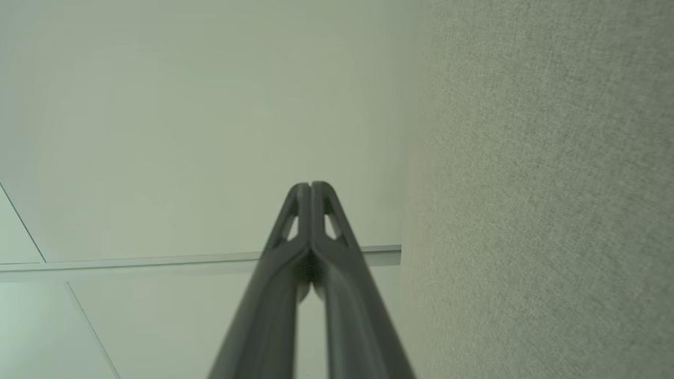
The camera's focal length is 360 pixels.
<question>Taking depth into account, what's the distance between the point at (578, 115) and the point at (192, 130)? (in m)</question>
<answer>0.610</answer>
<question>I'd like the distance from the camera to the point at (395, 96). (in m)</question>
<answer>0.638</answer>
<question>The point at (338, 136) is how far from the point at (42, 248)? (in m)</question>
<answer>0.703</answer>
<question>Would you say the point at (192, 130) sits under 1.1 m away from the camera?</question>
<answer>Yes.</answer>
